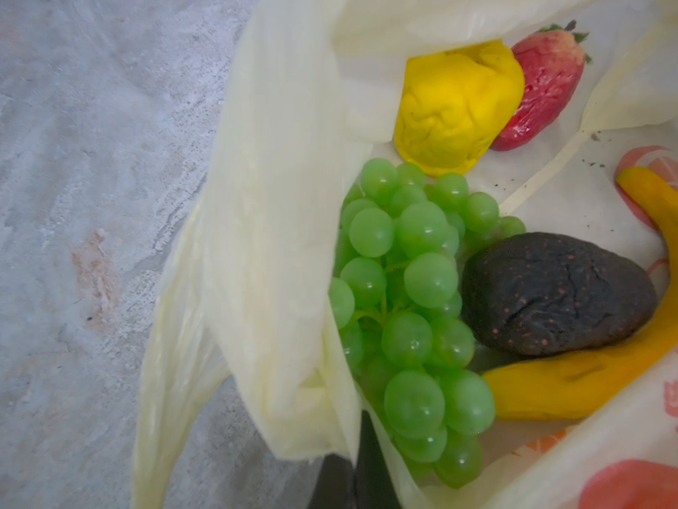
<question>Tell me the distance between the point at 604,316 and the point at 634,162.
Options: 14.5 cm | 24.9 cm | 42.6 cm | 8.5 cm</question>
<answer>14.5 cm</answer>
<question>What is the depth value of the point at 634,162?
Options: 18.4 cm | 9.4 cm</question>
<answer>18.4 cm</answer>
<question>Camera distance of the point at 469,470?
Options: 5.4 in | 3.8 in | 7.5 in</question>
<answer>3.8 in</answer>
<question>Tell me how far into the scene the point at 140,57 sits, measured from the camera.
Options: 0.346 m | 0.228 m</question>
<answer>0.228 m</answer>
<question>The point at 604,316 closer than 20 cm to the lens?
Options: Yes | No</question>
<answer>Yes</answer>
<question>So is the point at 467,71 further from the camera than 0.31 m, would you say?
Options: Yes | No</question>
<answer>No</answer>
